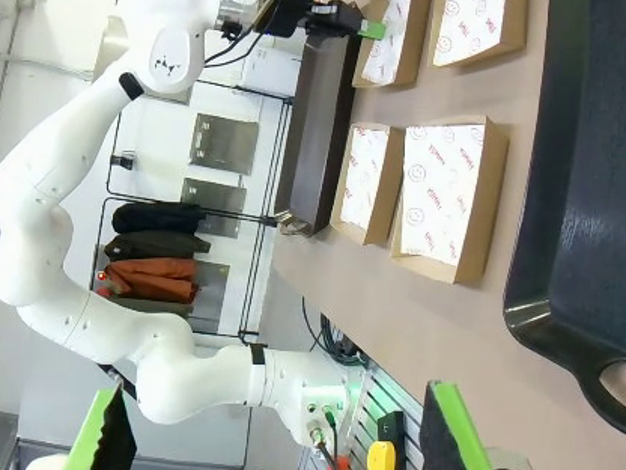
What distance separates the point at (351, 42) from the camera? Tell me briefly. -> The point at (351, 42) sits about 81.5 cm away.
What depth does the camera see the point at (283, 347) at? Tell me briefly. -> It's roughly 381.7 cm from the lens.
From where this photo was taken, how far away is the point at (559, 195)? Tell me briefly. -> I'd estimate 36.7 cm.
I want to know how far the point at (264, 231) is from the point at (59, 419). Tell me briefly. -> That's roughly 243.8 cm.
Estimate depth: the point at (218, 386). Tell me briefly. -> Approximately 92.9 cm.
What's the range from the camera to the point at (395, 177)? Tell me briefly. -> About 63.3 cm from the camera.
